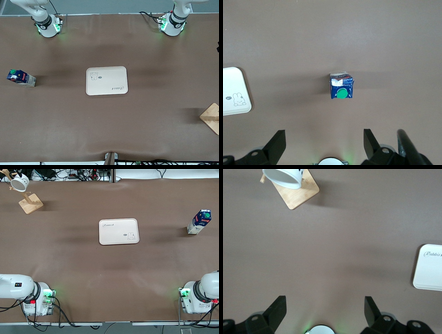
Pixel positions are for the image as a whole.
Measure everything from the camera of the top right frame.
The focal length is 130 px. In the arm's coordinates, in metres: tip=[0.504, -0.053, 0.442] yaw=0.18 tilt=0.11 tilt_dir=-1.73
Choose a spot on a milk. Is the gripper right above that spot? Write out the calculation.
Milk: pixel (341, 89)
Where the gripper would land: (331, 85)
Gap right in the picture ≈ 0.028 m
Gap up in the picture ≈ -0.012 m
Picture right, in the arm's axes = (cos(yaw), sin(yaw)) = (cos(0.18), sin(0.18)) = (0.984, 0.179)
Picture up, in the arm's axes = (-sin(yaw), cos(yaw)) = (-0.179, 0.984)
Move = gap right · picture right + gap up · picture up = 0.028 · (0.984, 0.179) + (-0.012) · (-0.179, 0.984) = (0.030, -0.007) m
Target = tip + move = (0.504, -0.053) + (0.030, -0.007) = (0.534, -0.060) m
Length of the move = √(0.030² + (-0.007)²) = 0.031 m
Lined up (within 0.02 m)? 0.031 ≥ 0.02, so no
